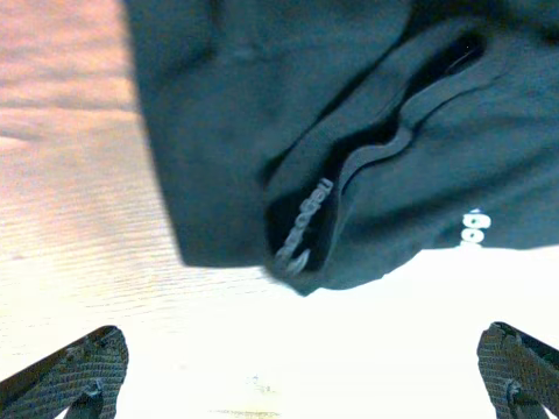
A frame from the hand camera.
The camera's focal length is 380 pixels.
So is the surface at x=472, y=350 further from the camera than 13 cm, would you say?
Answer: yep
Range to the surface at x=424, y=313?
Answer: about 26.2 cm
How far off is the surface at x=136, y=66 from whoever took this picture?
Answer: about 20.8 cm
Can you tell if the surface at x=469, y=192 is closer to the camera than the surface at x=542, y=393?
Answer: nope
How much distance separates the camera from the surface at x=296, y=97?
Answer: about 20.7 cm
